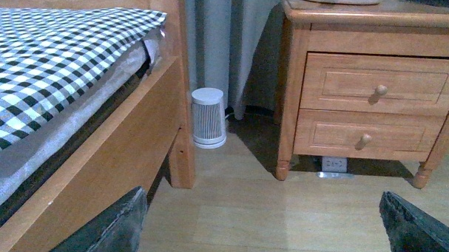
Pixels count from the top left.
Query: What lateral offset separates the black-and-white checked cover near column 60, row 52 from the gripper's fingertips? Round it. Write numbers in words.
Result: Left: twenty centimetres
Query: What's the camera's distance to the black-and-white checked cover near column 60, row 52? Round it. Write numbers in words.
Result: Thirty-two centimetres
